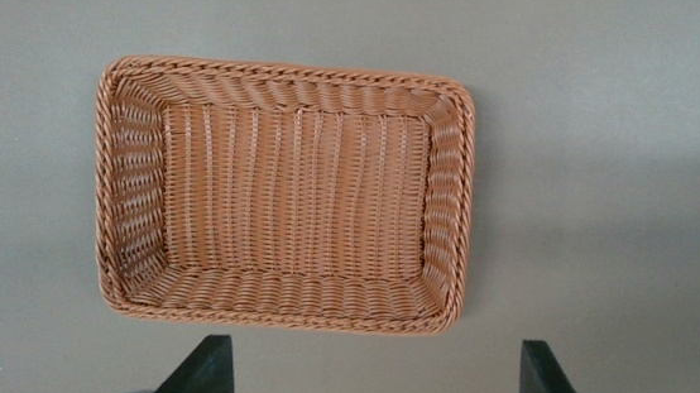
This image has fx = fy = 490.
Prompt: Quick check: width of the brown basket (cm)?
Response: about 24.4 cm

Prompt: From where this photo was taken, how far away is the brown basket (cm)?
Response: about 51.2 cm

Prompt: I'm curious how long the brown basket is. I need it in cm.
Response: about 34.5 cm

